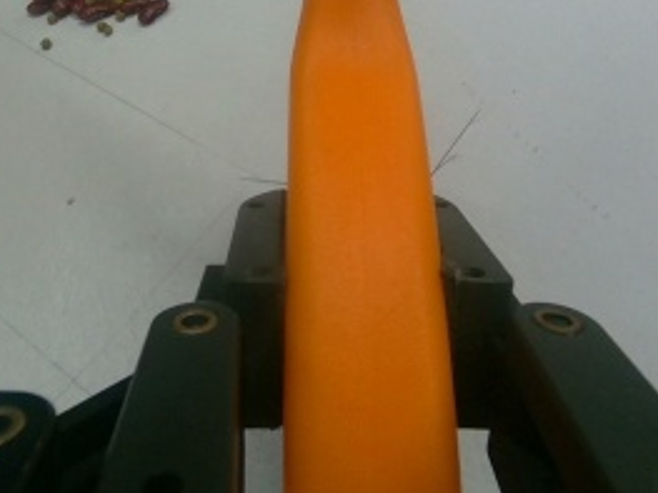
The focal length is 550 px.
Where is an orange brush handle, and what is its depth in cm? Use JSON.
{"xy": [371, 426], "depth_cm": 6.9}
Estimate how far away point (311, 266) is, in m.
0.081
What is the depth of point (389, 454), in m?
0.068
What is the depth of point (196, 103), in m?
0.226
